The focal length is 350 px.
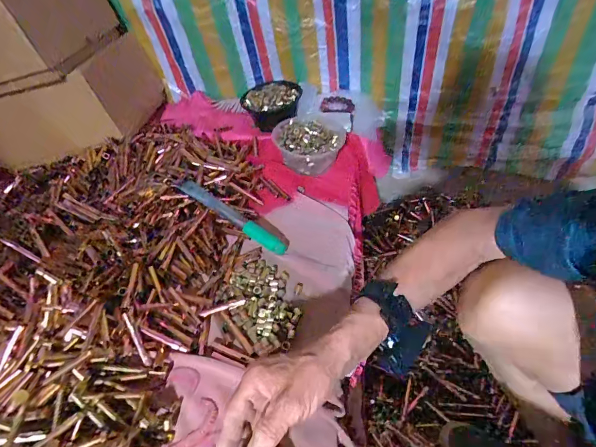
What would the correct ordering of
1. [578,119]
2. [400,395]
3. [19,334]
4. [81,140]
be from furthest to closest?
[578,119] > [81,140] > [400,395] > [19,334]

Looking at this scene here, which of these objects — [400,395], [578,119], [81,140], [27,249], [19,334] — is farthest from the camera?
[578,119]

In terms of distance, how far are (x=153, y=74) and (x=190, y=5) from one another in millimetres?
262

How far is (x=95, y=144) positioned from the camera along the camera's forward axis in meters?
0.856

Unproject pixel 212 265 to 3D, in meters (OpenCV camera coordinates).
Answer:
(-0.146, 0.072, 0.596)

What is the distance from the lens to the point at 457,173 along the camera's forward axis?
1286 millimetres

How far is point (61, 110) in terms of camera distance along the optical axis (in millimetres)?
824

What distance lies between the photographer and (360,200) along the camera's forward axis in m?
1.309

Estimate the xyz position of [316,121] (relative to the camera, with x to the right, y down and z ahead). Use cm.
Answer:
(4.8, -25.7, 87.1)

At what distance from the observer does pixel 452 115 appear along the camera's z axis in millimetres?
1012

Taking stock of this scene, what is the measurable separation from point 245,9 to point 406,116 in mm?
579

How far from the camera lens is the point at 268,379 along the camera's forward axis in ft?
1.102

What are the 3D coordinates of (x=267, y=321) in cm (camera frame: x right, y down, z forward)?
(-4.6, 15.0, 53.2)

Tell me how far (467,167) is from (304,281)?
3.077 ft

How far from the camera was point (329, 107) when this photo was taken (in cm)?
94.4

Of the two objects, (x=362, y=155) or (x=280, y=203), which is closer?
(x=280, y=203)

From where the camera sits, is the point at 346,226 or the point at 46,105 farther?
the point at 46,105

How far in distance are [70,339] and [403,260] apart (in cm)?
80.2

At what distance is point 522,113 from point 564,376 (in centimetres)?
89.8

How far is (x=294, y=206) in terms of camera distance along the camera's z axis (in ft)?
2.289

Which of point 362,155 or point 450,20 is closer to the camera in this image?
point 450,20

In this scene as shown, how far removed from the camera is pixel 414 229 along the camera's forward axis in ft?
3.721

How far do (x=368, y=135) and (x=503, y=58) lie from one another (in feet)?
1.318
